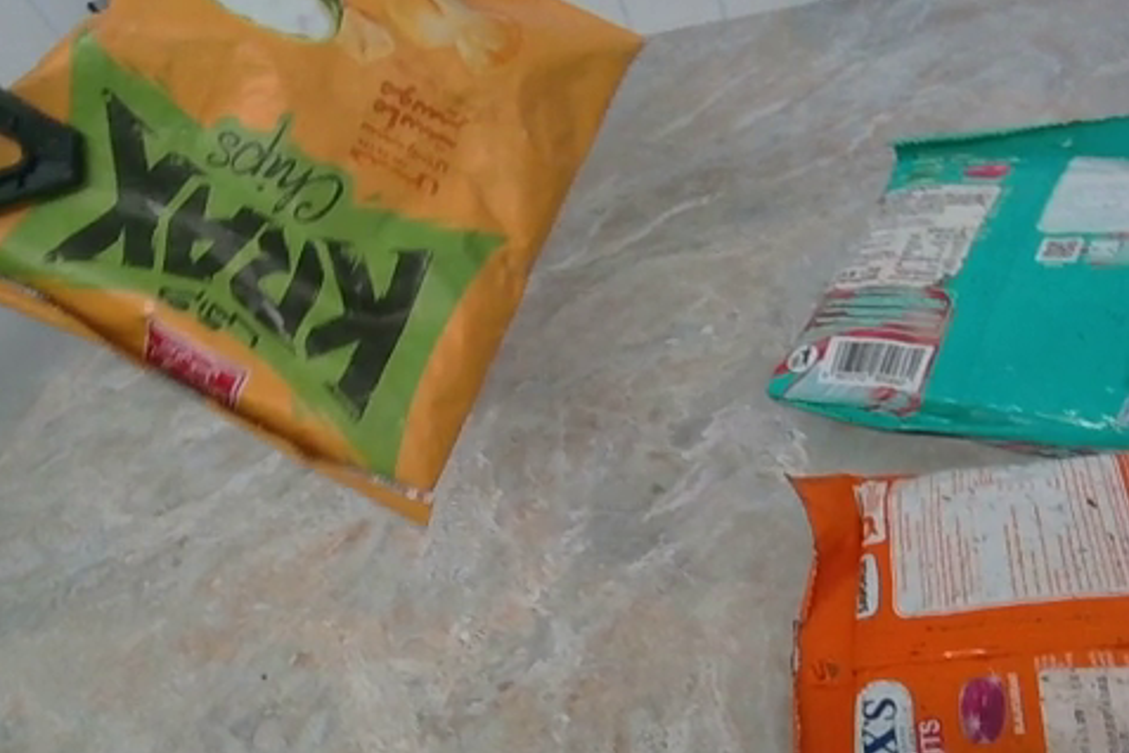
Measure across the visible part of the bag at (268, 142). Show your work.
Real size ~ 14.0 cm
Endpoints: (67, 41), (526, 273)
Size in the image = sqrt((526 - 67)**2 + (273 - 41)**2) = 514 px
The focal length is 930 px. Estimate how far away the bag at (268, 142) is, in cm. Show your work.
Depth = focal length * real size / size in the image = 930 * 14.0 / 514 = 25.3 cm
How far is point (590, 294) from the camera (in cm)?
45.0
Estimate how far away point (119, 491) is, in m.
0.50
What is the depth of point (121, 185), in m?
0.26
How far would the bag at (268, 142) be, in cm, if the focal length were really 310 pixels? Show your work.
Depth = focal length * real size / size in the image = 310 * 14.0 / 514 = 8.4 cm
